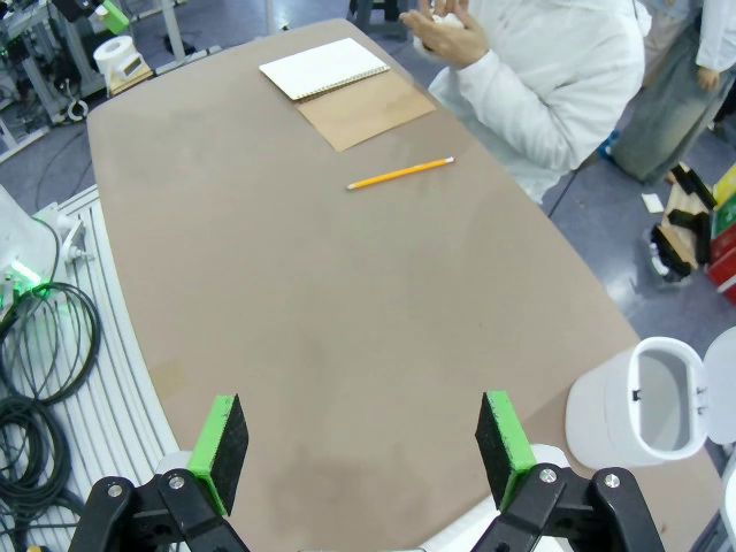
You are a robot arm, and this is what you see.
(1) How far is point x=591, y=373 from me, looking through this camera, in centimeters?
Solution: 44.9 centimeters.
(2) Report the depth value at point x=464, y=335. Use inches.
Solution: 20.0 inches.
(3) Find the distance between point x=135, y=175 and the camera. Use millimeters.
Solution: 583 millimeters.
